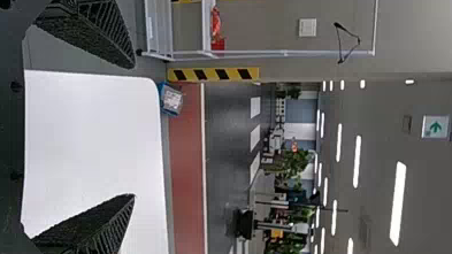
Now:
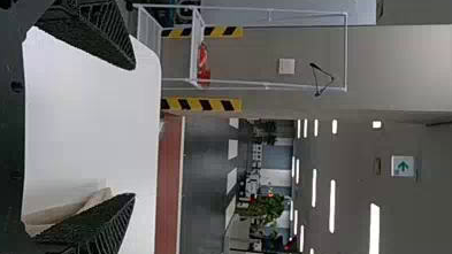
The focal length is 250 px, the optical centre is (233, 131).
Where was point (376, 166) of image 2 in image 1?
[405, 124]
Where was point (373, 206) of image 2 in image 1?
[399, 164]
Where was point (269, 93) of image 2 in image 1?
[289, 60]
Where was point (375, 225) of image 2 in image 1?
[400, 184]
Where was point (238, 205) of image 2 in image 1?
[262, 160]
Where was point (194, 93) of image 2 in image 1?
[210, 63]
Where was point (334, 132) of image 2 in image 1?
[362, 87]
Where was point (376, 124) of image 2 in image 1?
[409, 81]
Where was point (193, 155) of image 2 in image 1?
[215, 118]
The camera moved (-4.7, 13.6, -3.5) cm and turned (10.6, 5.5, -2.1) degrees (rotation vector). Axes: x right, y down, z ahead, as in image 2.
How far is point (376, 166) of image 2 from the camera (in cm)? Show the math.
In image 1: (405, 124)
Lens distortion: small
With the camera's turn undone = (405, 124) rotated by (-10.6, -5.5, 2.1) degrees = (373, 175)
Parallax in y = 175 - 166 = 9 px, too small to triangulate
Depth: about 375.9 cm
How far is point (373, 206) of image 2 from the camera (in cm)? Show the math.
In image 1: (399, 164)
Lens distortion: small
With the camera's turn undone = (399, 164) rotated by (-10.6, -5.5, 2.1) degrees = (371, 215)
Parallax in y = 215 - 206 = 9 px, too small to triangulate
Depth: about 381.3 cm
